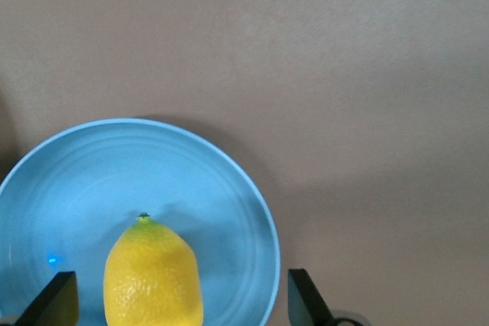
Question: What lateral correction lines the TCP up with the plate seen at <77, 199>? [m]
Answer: Left 0.080 metres

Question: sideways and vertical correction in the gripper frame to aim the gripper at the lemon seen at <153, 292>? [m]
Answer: Left 0.019 metres, then down 0.029 metres

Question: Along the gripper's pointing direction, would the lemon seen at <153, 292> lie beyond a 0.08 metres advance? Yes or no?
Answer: No

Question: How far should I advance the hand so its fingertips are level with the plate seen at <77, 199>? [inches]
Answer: 3.5 inches

